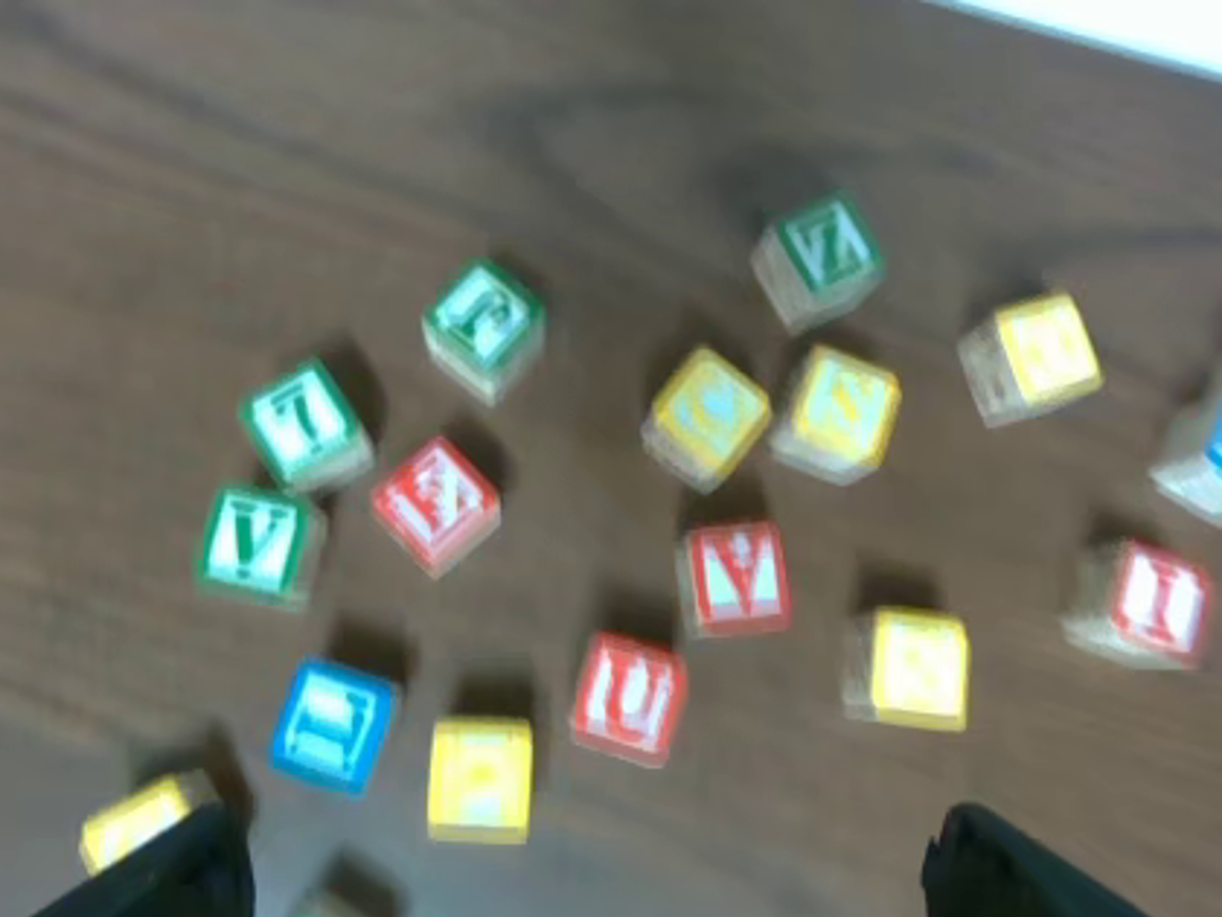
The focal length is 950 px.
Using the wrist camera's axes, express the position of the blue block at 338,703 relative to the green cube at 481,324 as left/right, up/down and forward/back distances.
0.041 m to the left, 0.119 m down, 0.023 m back
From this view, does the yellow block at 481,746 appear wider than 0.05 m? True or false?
false
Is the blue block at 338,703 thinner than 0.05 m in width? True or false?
true
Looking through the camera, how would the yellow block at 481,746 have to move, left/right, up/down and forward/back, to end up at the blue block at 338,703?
0.043 m to the left, 0.013 m up, 0.002 m back
